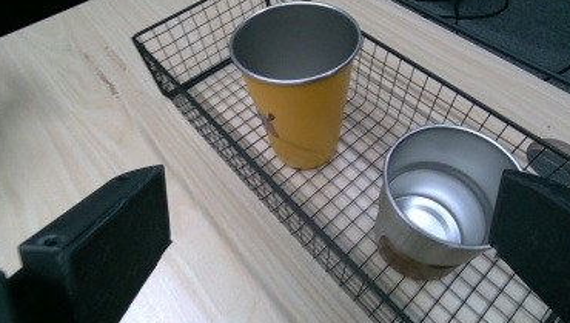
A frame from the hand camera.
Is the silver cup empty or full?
The silver cup looks empty.
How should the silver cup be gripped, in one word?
Gently
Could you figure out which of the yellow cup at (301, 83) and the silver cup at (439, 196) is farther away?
For the yellow cup at (301, 83) versus the silver cup at (439, 196), the deeper object is the silver cup.
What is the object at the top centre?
It is a yellow cup with a silver rim.
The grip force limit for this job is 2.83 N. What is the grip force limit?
The grip force limit is 2.83 N.
